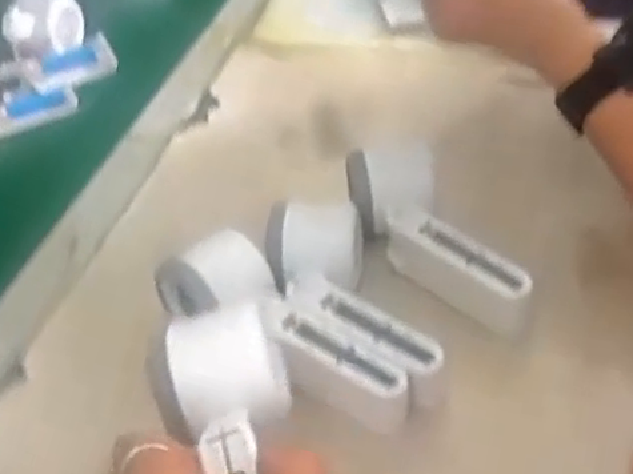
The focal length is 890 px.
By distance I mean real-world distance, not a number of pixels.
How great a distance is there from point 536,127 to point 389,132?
110 mm

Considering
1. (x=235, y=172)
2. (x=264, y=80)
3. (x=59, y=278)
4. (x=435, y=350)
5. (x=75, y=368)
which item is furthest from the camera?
(x=264, y=80)

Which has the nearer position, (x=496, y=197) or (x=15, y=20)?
(x=496, y=197)

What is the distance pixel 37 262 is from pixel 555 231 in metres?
0.354

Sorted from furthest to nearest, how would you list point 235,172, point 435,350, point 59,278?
point 235,172
point 59,278
point 435,350

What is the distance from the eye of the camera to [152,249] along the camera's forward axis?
24.54 inches

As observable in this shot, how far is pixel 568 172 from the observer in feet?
2.074

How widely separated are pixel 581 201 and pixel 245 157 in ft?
0.795

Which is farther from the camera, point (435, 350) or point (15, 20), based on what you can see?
point (15, 20)

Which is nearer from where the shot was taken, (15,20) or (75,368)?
(75,368)

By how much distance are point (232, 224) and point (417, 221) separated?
0.162 meters

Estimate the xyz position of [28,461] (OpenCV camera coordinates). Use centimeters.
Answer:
(-16.1, 12.5, 49.3)

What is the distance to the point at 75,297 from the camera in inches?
22.91

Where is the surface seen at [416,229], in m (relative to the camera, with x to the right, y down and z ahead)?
(0.060, -0.004, 0.540)

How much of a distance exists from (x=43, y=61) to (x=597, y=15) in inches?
18.40

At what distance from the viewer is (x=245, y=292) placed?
1.666ft

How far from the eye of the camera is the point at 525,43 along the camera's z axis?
0.532m

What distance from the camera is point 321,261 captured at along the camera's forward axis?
531 mm

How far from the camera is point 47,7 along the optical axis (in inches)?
31.29

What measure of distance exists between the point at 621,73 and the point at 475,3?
9.4cm

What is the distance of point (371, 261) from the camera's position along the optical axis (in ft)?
1.913

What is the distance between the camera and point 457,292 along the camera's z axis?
1.728 feet

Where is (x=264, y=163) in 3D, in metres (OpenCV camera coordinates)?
(-0.039, -0.056, 0.673)
